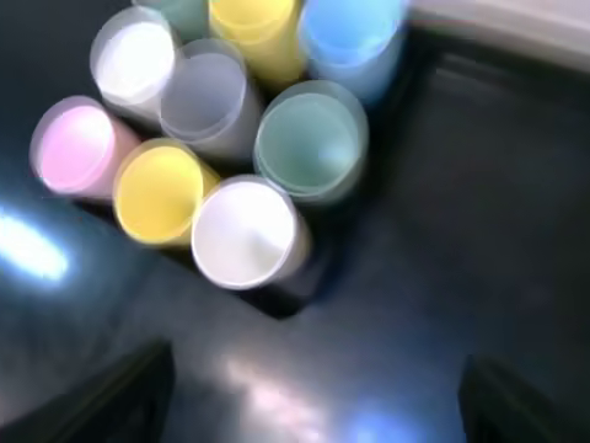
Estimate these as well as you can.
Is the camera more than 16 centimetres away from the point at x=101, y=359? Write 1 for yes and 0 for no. 1
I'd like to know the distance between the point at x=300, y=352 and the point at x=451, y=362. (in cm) around 12.1 centimetres
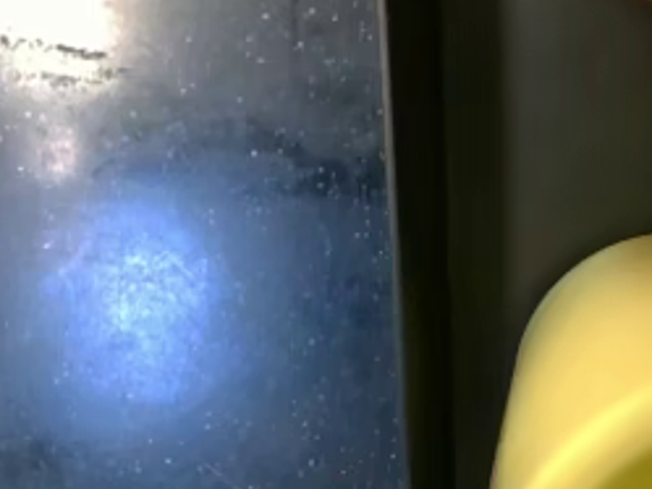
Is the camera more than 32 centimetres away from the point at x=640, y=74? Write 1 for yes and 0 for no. 0
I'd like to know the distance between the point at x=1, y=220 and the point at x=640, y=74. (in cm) around 11.6 centimetres
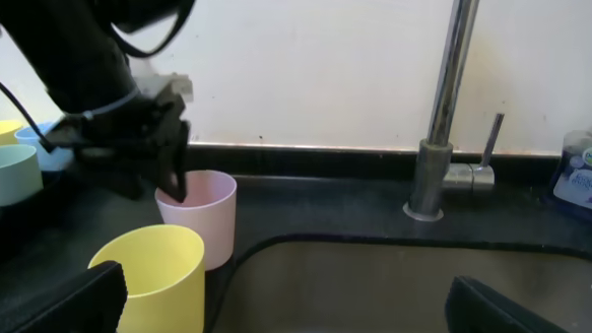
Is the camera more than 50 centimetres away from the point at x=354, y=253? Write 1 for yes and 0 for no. 0
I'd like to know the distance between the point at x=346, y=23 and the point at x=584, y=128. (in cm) around 36.9 centimetres
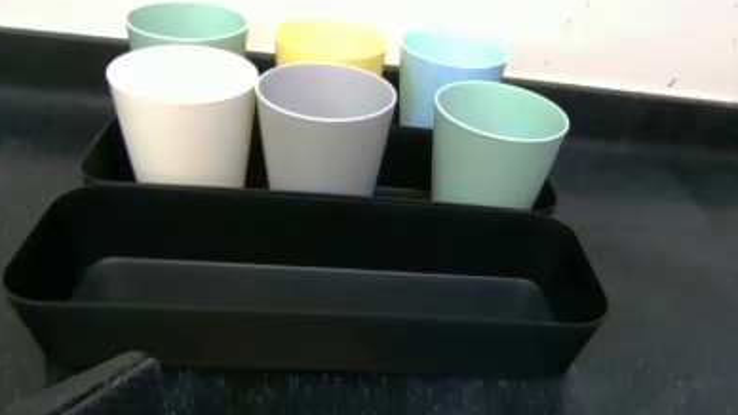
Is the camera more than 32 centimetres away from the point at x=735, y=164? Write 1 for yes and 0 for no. 1
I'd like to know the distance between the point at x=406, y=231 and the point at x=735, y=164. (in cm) around 36.6 centimetres
